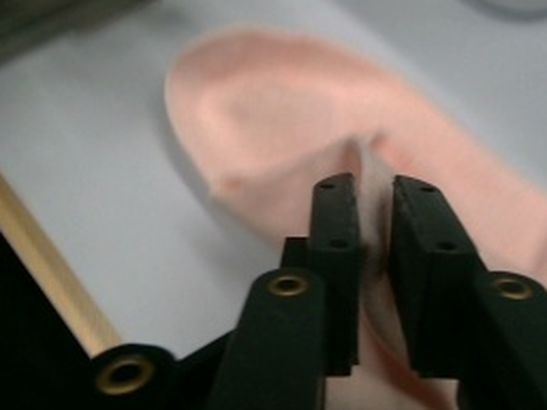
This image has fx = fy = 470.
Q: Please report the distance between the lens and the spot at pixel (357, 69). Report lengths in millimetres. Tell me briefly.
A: From where the picture was taken, the spot at pixel (357, 69) is about 168 mm away.
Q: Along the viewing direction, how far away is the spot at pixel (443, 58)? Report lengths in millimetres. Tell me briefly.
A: The spot at pixel (443, 58) appears at a camera distance of 175 mm.
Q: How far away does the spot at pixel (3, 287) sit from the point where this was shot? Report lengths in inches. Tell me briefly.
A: Measured from the camera, the spot at pixel (3, 287) is 6.5 in away.
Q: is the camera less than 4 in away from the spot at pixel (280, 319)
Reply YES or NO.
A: YES.
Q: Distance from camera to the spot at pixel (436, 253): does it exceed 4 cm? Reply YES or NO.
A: YES.
